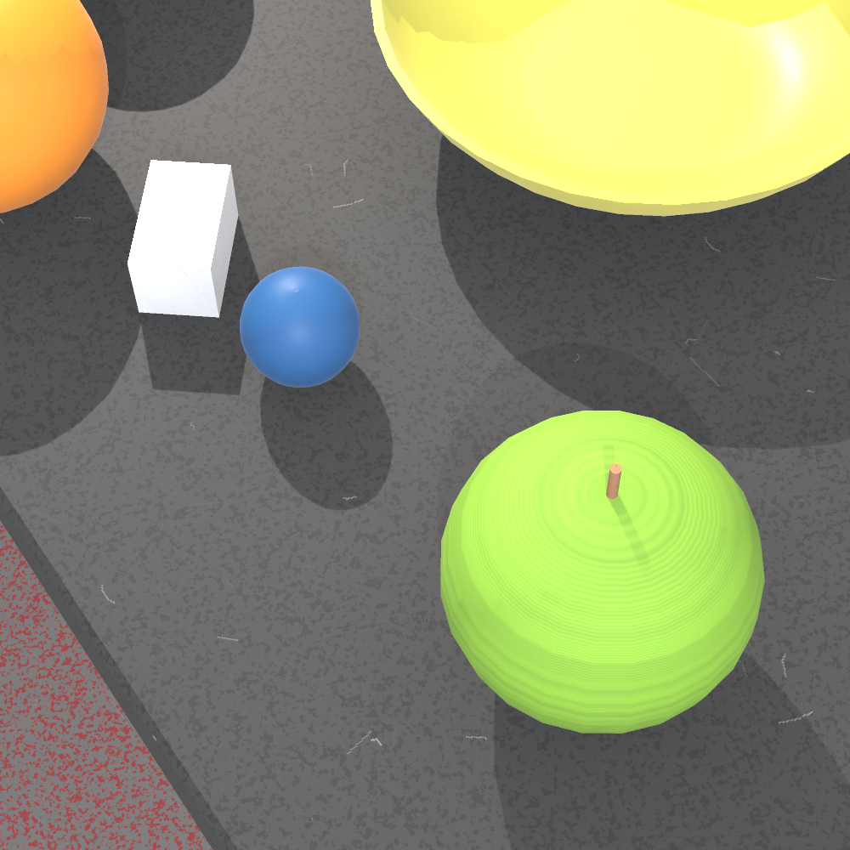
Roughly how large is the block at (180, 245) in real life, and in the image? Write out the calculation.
Physical size ≈ 4.2 cm
Edge pixels: (168, 314), (196, 163)
Size in pixels = √((196 - 168)² + (314 - 163)²) = 154 px
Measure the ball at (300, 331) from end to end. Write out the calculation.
Physical size ≈ 3.1 cm
Edge pixels: (300, 267), (300, 387)
Size in pixels = 387 - 267 = 120 px
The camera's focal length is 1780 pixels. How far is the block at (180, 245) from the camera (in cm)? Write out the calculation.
Depth = focal length · physical size / size in pixels = 1780 · 4.2 / 154 = 48.5 cm
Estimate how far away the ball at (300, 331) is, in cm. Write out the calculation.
Depth = focal length · physical size / size in pixels = 1780 · 3.1 / 120 = 46.0 cm
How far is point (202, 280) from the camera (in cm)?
47.5
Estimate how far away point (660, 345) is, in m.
0.48
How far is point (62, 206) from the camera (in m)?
0.51
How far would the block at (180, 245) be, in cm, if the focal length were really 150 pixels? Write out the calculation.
Depth = focal length · physical size / size in pixels = 150 · 4.2 / 154 = 4.1 cm
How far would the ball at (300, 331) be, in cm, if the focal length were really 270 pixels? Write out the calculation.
Depth = focal length · physical size / size in pixels = 270 · 3.1 / 120 = 7.0 cm
